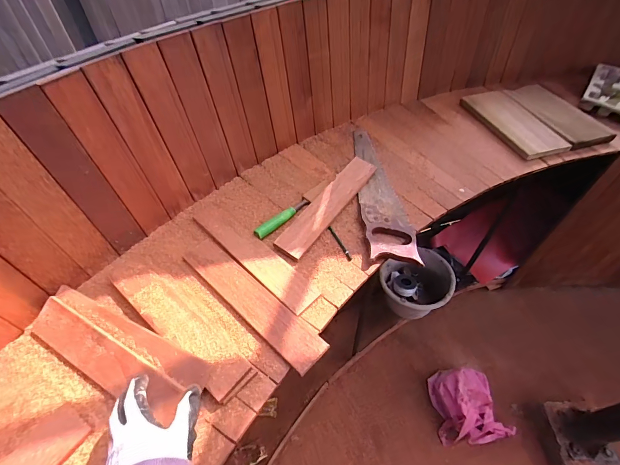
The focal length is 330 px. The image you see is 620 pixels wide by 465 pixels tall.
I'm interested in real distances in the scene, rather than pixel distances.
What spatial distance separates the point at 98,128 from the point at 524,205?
1.41 metres

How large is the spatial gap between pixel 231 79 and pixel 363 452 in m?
1.24

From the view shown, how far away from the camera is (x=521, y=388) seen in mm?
1266

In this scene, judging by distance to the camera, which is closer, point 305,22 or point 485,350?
point 305,22

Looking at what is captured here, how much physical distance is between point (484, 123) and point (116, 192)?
0.96 metres

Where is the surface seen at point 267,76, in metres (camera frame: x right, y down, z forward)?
(-0.099, -0.364, 0.772)

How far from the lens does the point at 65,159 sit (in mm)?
547

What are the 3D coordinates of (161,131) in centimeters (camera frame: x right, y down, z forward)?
(-29.4, -20.1, 65.7)

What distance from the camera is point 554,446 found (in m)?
1.08

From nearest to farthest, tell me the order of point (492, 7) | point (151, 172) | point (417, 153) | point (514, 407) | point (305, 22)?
1. point (151, 172)
2. point (305, 22)
3. point (417, 153)
4. point (492, 7)
5. point (514, 407)

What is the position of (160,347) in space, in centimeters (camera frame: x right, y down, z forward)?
(-23.7, 18.1, 52.4)

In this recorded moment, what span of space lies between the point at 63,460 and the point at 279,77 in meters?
0.81

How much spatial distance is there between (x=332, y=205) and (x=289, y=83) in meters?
0.33

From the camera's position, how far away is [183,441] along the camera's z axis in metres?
0.35

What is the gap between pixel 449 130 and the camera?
95.9 cm

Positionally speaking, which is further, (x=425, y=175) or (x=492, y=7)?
(x=492, y=7)

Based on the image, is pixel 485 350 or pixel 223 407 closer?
pixel 223 407

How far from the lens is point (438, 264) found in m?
1.32

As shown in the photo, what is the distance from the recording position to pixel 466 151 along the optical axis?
2.911 feet

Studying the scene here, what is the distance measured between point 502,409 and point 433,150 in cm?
108.2

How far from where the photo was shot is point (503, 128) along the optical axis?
35.61 inches

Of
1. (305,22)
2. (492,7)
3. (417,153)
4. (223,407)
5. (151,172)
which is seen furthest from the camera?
(492,7)

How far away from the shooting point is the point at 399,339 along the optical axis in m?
1.38
